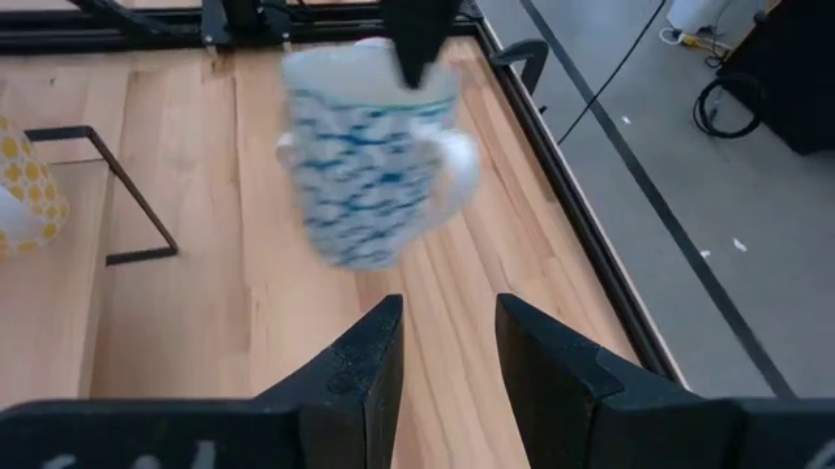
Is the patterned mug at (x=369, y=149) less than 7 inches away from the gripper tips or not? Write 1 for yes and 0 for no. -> 1
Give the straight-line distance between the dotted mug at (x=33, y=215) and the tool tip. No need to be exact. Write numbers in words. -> Ten inches.
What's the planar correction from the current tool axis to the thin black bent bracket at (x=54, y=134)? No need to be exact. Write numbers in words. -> Left: ten inches, up: one inch.
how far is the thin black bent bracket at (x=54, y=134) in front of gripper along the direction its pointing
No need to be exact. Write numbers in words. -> Eight inches.
